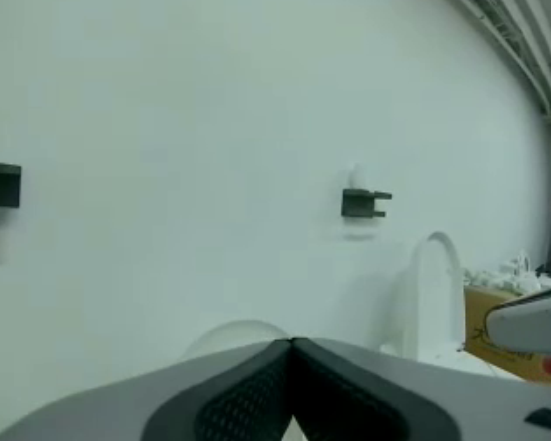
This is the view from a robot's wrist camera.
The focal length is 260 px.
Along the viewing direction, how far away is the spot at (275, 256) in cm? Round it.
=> approx. 81 centimetres
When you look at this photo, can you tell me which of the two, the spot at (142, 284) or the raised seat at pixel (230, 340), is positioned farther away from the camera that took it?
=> the spot at (142, 284)
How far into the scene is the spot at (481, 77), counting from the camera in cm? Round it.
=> approx. 143 centimetres
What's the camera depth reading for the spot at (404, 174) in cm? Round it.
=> approx. 106 centimetres
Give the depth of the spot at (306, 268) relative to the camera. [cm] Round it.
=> approx. 87 centimetres
